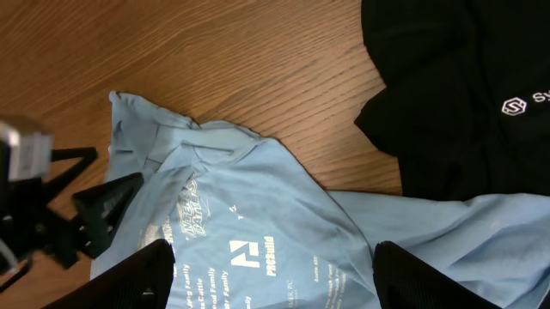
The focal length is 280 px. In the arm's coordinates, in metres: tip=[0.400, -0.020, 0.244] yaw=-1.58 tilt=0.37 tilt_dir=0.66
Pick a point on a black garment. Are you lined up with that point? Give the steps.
Black garment: pixel (465, 94)
Going straight down, the gripper lands at: (322, 154)
Error right in the picture ≈ 0.132 m
Error up in the picture ≈ 0.067 m
Picture right, in the arm's axes = (cos(yaw), sin(yaw)) = (cos(-1.58), sin(-1.58)) = (-0.009, -1.000)
Picture up, in the arm's axes = (-sin(yaw), cos(yaw)) = (1.000, -0.009)
Move = error right × picture right + error up × picture up = 0.132 × (-0.009, -1.000) + 0.067 × (1.000, -0.009) = (0.066, -0.133) m
New position = tip + move = (0.400, -0.020) + (0.066, -0.133) = (0.466, -0.153) m
Distance to move = √(0.066² + (-0.133)²) = 0.148 m
Lined up (within 0.02 m)? 0.148 ≥ 0.02, so no
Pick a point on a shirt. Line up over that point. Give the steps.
Shirt: pixel (275, 231)
Going straight down, the gripper lands at: (322, 154)
Error right in the picture ≈ -0.058 m
Error up in the picture ≈ -0.106 m
Picture right, in the arm's axes = (cos(yaw), sin(yaw)) = (cos(-1.58), sin(-1.58)) = (-0.009, -1.000)
Picture up, in the arm's axes = (-sin(yaw), cos(yaw)) = (1.000, -0.009)
Move = error right × picture right + error up × picture up = -0.058 × (-0.009, -1.000) + (-0.106) × (1.000, -0.009) = (-0.105, 0.059) m
New position = tip + move = (0.400, -0.020) + (-0.105, 0.059) = (0.295, 0.039) m
Distance to move = √((-0.105)² + 0.059²) = 0.120 m
Lined up already (within 0.02 m)? 0.120 ≥ 0.02, so no
